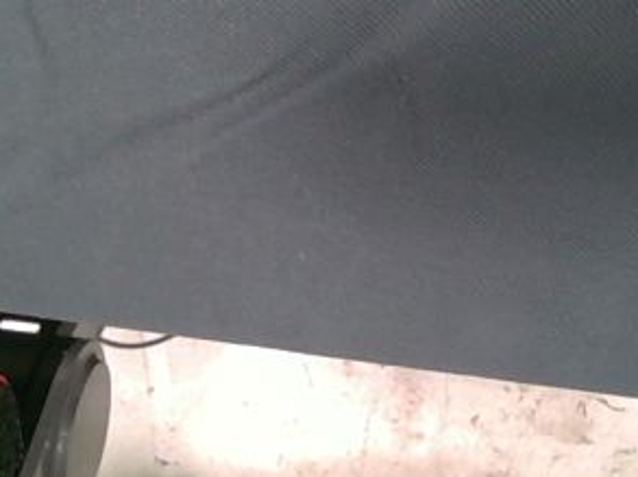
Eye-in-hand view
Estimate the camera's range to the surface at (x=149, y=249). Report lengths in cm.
21.1 cm.
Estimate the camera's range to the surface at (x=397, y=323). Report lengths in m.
0.221 m.
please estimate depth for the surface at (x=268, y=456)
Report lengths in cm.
194.1 cm.
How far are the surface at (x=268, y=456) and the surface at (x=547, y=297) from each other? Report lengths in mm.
1804 mm.
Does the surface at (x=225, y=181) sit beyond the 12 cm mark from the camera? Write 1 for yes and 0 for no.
1
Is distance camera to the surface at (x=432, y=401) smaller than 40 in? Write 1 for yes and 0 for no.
0
